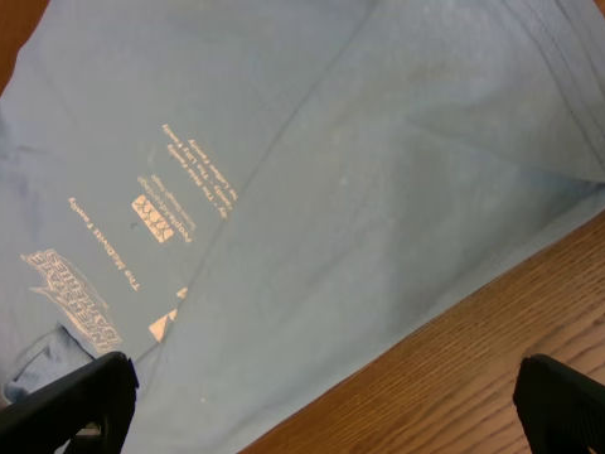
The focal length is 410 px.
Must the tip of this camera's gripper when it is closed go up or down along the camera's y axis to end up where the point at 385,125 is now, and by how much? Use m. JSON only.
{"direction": "up", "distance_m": 0.096}

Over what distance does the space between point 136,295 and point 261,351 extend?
0.12 metres

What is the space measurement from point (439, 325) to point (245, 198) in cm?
15.9

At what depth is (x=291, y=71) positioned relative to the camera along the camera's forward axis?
0.26 meters

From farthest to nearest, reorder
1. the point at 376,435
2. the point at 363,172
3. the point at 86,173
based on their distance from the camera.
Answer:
the point at 86,173 → the point at 376,435 → the point at 363,172

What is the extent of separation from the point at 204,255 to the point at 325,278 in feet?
0.33

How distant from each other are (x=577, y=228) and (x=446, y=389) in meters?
0.13

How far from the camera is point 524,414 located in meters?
0.09

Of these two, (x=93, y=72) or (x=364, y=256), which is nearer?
(x=364, y=256)

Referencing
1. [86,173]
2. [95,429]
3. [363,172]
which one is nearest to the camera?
[95,429]

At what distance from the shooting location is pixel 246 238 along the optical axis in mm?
304

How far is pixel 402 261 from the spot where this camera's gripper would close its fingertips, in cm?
17.8

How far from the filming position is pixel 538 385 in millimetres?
83

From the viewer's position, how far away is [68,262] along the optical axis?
0.39m

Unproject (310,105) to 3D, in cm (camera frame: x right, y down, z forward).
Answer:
(0.6, -7.8, 26.1)

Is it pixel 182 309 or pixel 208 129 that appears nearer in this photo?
pixel 208 129

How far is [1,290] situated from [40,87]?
0.725 ft

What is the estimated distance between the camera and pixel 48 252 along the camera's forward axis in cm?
39.3

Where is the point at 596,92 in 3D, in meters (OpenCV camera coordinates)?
(0.152, -0.069, 0.200)

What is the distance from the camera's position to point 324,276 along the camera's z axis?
0.29m

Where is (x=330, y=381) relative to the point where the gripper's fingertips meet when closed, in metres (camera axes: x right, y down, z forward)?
(0.017, 0.081, 0.210)

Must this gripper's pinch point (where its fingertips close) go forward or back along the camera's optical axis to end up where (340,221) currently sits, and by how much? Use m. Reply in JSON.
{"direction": "forward", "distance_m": 0.177}

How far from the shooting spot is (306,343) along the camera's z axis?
0.30 m

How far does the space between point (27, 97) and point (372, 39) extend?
0.30 m

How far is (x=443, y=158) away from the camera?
0.24m

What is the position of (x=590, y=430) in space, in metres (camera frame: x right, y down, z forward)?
(0.050, 0.035, 0.067)
